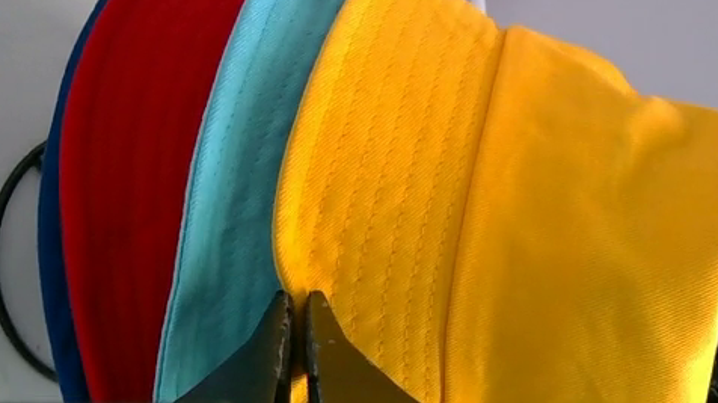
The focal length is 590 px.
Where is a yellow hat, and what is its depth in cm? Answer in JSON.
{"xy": [516, 227], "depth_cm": 16.3}
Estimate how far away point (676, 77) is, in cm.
68.2
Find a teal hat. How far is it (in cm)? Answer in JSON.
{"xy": [225, 276], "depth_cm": 14.6}
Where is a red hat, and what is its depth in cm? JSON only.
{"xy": [165, 24], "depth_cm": 19.6}
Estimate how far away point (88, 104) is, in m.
0.18
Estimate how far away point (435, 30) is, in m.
0.17
